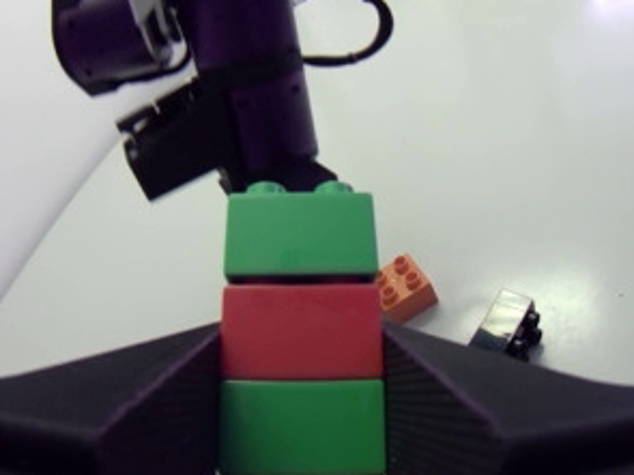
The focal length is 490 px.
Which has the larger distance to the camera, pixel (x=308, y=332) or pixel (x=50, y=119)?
pixel (x=50, y=119)
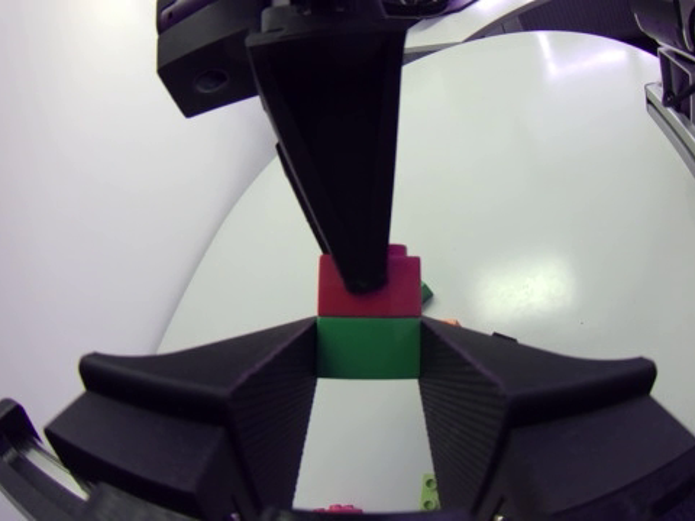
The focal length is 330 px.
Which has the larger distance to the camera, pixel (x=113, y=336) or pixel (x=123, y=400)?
pixel (x=113, y=336)
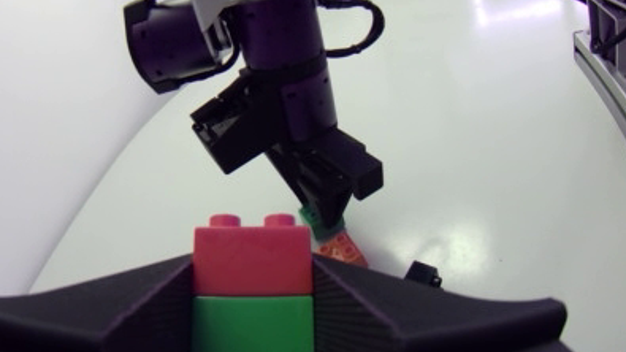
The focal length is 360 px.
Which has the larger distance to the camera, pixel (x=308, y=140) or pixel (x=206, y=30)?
pixel (x=308, y=140)
